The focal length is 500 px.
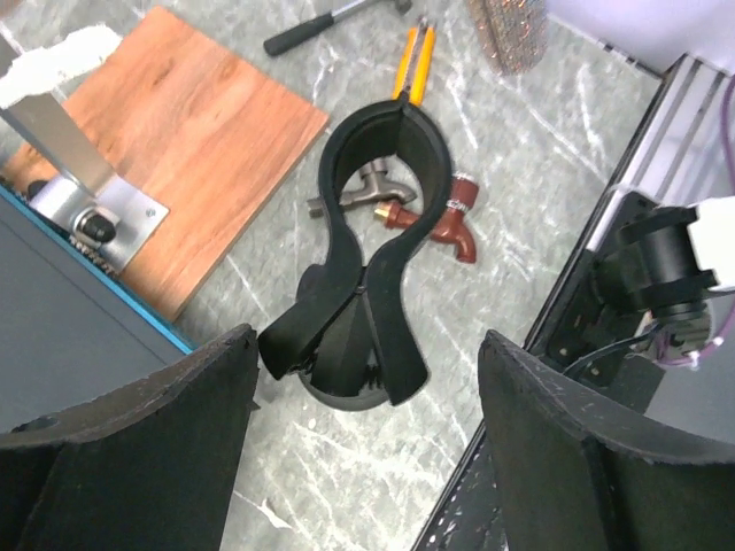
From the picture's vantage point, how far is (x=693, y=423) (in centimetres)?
46.1

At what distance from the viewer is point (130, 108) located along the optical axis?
501 millimetres

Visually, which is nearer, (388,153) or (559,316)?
(388,153)

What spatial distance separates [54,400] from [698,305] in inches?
19.65

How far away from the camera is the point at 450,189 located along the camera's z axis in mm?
161

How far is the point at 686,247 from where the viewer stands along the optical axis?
0.346 meters

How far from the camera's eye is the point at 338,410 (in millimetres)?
457

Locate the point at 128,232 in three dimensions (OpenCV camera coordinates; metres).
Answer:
(-0.222, -0.040, 0.470)

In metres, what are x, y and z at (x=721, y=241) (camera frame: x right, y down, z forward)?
(0.241, -0.023, 0.324)

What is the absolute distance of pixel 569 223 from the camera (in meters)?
0.503

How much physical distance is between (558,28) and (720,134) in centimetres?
21.5

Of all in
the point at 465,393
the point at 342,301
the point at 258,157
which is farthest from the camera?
the point at 258,157

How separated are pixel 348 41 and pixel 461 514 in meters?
0.491

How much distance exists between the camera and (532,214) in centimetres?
50.4

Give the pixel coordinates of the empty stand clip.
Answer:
[369,258]

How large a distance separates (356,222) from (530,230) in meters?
0.177

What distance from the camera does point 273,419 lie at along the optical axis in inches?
17.87

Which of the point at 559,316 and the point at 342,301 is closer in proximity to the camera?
the point at 342,301
